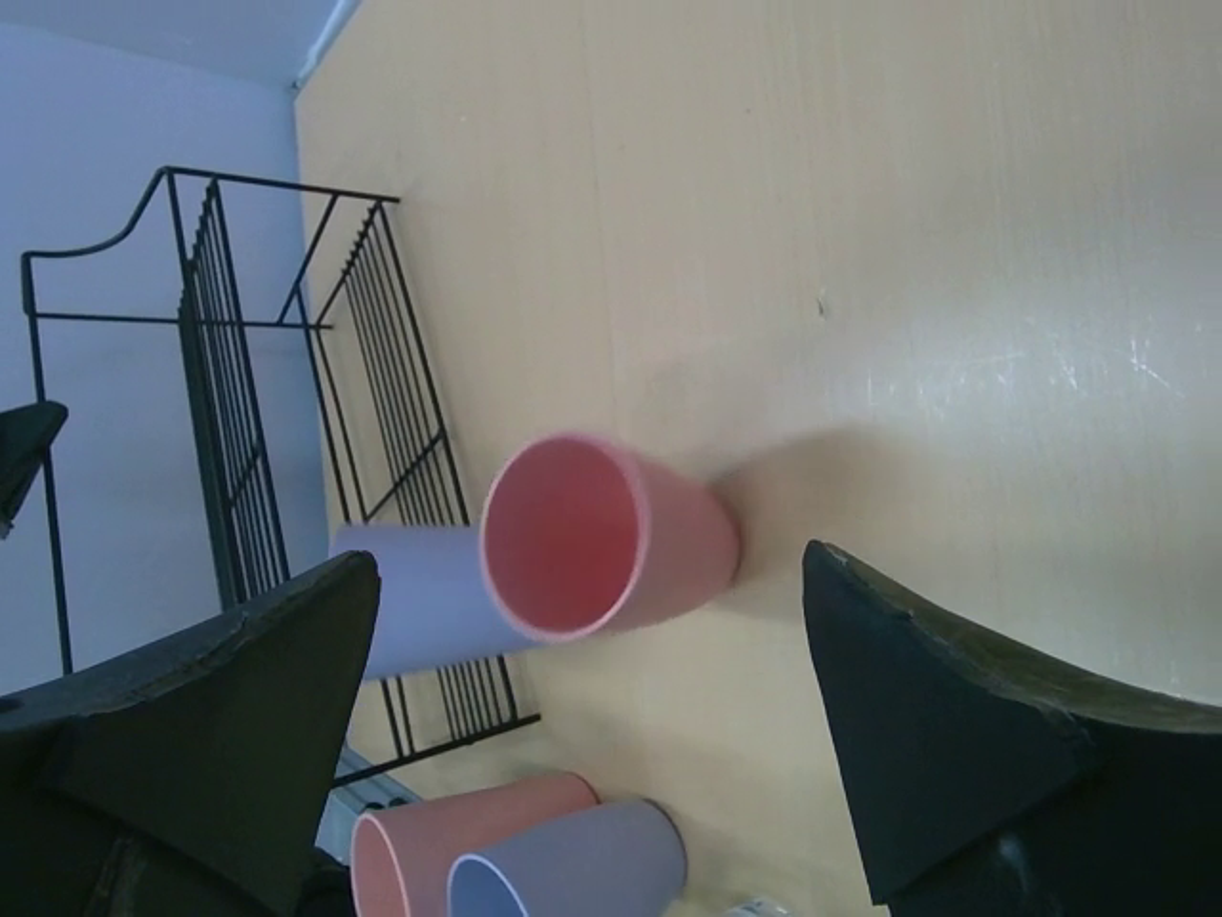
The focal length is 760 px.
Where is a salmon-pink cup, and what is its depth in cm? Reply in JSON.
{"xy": [600, 539], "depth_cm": 35.0}
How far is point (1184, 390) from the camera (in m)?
0.211
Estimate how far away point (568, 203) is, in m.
0.436
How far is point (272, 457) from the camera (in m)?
0.813
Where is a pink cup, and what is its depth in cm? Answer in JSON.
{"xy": [409, 845], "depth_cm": 38.5}
